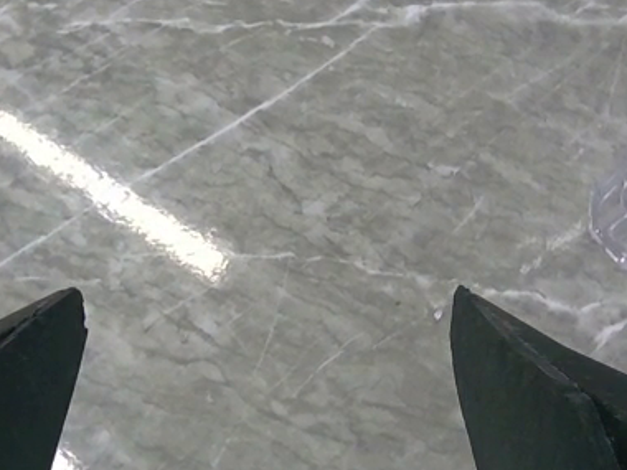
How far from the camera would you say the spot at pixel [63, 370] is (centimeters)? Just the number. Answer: 13.4
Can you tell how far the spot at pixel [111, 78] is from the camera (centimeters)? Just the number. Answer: 38.0
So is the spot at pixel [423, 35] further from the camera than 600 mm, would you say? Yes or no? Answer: no
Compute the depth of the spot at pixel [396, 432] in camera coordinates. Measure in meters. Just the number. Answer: 0.332
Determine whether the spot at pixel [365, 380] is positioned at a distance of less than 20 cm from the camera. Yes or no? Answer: no
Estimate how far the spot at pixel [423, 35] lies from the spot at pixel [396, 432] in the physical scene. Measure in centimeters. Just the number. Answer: 23.1
